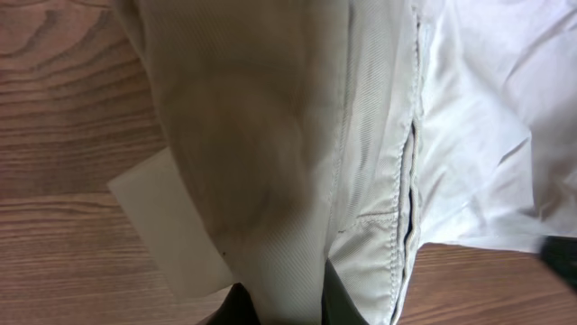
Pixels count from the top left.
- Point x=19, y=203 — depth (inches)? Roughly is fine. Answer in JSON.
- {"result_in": 8}
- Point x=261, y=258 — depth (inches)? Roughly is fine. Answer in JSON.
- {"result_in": 3}
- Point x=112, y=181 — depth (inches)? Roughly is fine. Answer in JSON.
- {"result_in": 8}
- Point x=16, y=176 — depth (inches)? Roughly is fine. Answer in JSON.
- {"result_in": 8}
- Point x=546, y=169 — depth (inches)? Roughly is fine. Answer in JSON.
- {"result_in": 10}
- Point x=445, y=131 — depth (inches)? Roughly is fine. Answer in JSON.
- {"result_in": 9}
